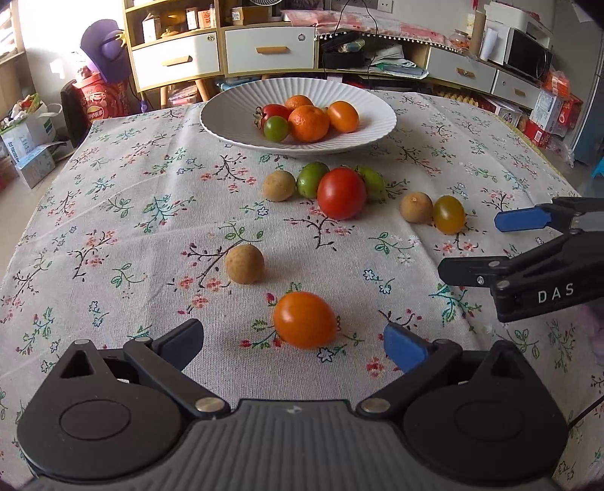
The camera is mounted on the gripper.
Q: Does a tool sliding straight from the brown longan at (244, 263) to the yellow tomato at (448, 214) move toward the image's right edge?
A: Yes.
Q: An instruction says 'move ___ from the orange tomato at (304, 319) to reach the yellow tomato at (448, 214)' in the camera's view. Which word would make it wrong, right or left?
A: Left.
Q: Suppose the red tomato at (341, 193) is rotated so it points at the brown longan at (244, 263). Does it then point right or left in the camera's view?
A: Left.
